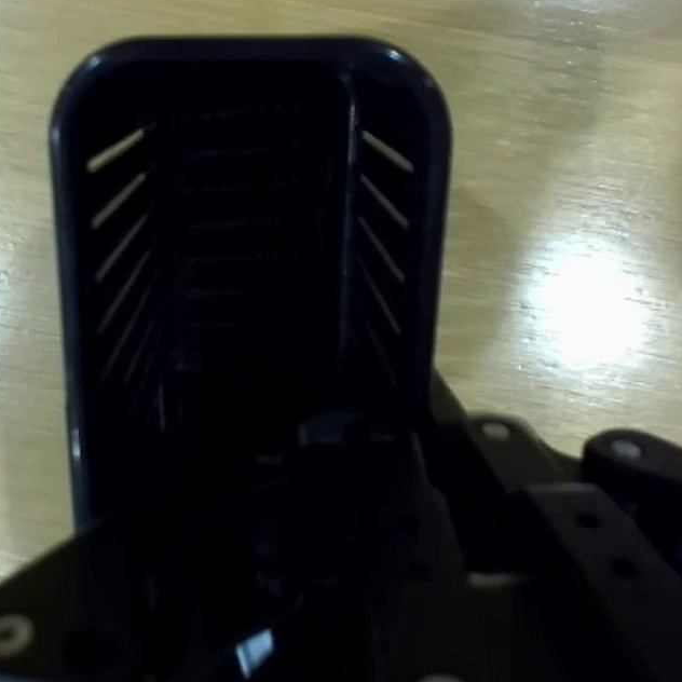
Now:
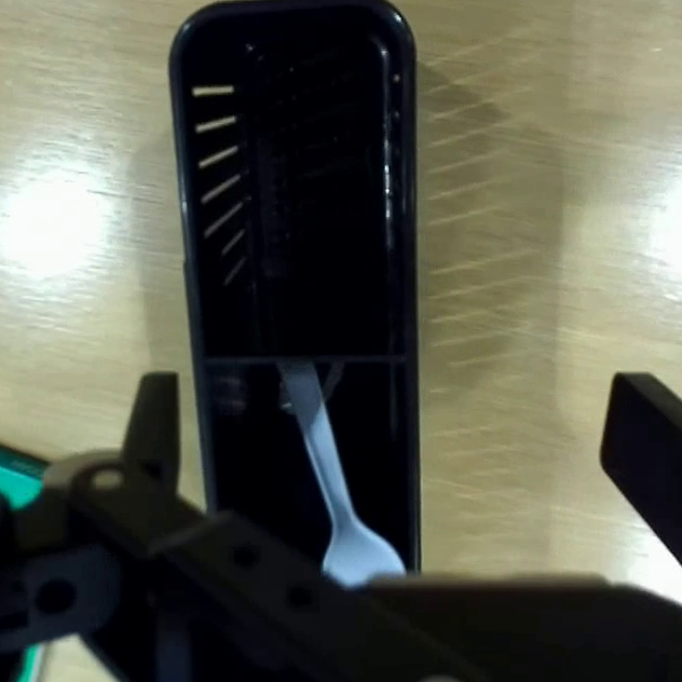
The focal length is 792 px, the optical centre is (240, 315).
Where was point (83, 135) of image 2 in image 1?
out of view
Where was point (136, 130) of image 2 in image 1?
[36, 255]
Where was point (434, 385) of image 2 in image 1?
hidden
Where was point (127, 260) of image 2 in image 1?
[21, 400]
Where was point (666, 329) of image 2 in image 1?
hidden
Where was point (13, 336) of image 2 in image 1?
out of view
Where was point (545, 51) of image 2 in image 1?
[474, 184]
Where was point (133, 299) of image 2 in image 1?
[27, 444]
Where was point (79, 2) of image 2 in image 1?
out of view
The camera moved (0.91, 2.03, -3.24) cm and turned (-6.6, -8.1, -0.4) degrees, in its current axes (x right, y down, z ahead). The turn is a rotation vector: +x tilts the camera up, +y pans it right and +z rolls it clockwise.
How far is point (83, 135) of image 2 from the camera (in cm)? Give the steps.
In image 1: out of view, so can't triangulate
Depth: about 33.0 cm
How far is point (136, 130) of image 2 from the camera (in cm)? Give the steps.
In image 1: (36, 255)
Lens distortion: small
Without the rotation = (36, 255) rotated by (6.6, 8.1, 0.4) degrees = (151, 164)
Disparity in y = 164 - 130 = 34 px
Pixels from centre = 164 - 315 = -151 px
Depth = (focal length * move down - pixels from centre * move ahead) / disparity = (792 * 2.03 - (-151) * (-3.24)) / 34 = (1607.76 - 489.24) / 34 = 1118.52 / 34 = 32.9 cm
